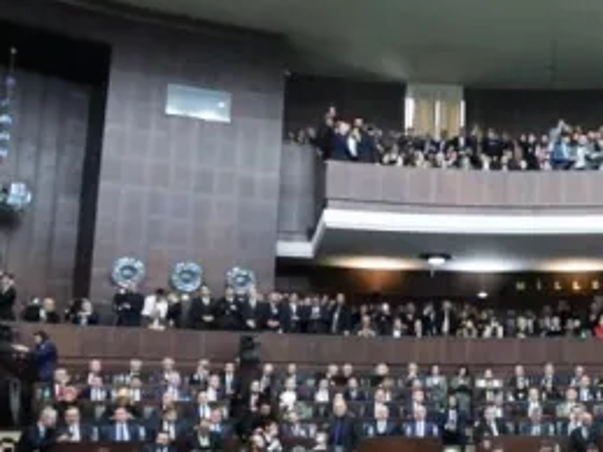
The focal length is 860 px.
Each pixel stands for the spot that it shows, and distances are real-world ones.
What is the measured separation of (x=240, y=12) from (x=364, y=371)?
7274 mm

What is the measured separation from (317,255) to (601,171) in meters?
5.82

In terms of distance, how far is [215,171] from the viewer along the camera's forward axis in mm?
17072

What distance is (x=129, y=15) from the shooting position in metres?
17.4

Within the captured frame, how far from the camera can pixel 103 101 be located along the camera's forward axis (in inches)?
688

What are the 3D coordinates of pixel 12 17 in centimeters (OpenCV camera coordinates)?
(-468, -345, 1665)

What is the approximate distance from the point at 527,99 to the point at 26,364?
11.9 m

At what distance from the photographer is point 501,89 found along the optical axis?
62.8 feet

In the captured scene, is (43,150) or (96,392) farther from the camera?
(43,150)

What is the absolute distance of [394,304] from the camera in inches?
696

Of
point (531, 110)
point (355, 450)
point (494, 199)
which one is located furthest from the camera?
point (531, 110)

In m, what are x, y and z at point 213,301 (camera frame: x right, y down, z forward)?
(-1.35, 1.26, 14.62)

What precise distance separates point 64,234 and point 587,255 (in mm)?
9852

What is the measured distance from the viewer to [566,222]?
15.1 metres

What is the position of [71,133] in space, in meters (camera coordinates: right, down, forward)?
(-4.12, -1.64, 17.86)

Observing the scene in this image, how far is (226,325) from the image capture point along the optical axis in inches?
560

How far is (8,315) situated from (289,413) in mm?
4998

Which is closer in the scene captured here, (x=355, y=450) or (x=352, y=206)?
(x=355, y=450)

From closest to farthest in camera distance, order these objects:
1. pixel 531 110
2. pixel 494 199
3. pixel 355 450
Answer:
pixel 355 450, pixel 494 199, pixel 531 110

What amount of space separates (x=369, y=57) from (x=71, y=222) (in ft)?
21.5

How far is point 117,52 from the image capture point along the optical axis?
17275mm

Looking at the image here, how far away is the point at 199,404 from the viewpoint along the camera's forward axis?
37.2 feet

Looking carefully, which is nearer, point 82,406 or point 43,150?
point 82,406
